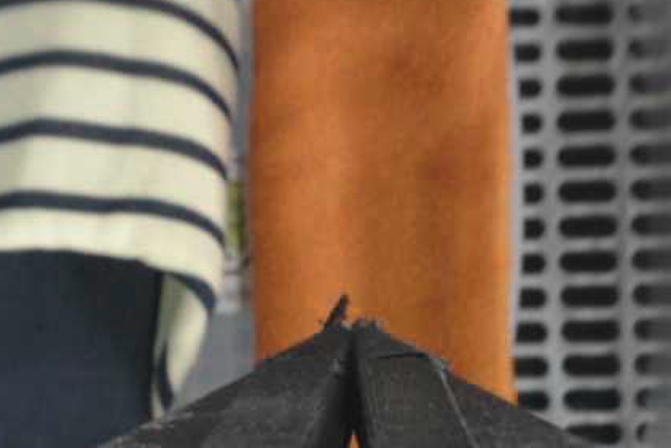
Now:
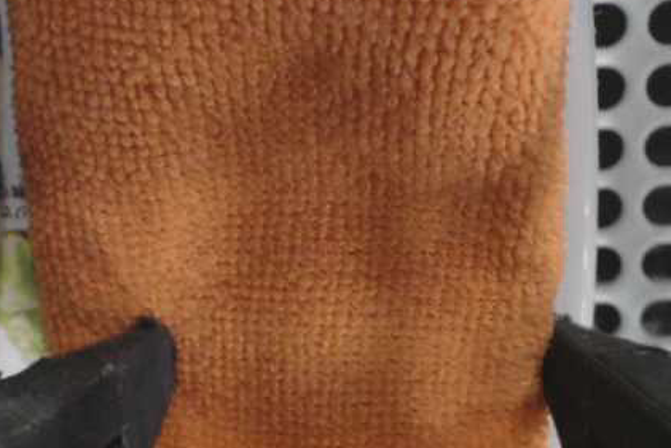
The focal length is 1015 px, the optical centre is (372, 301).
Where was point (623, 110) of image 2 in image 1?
[548, 237]
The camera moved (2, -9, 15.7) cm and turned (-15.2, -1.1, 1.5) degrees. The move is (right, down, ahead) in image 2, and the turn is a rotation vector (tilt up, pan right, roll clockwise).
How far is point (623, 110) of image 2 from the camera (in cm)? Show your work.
In image 1: (548, 237)
Lens distortion: small
Corrected for the turn = (548, 237) rotated by (15.2, 1.1, -1.5) degrees = (573, -51)
Disparity in y = -51 − 110 = -161 px
Pixels from centre = -51 − 301 = -352 px
Depth = (focal length × move down − pixels from centre × move ahead) ÷ disparity = (1015 × (-9) − (-352) × 15.7) ÷ (-161) = (-9135 − (-5526.4)) ÷ (-161) = -3608.6 ÷ (-161) = 22.4 cm
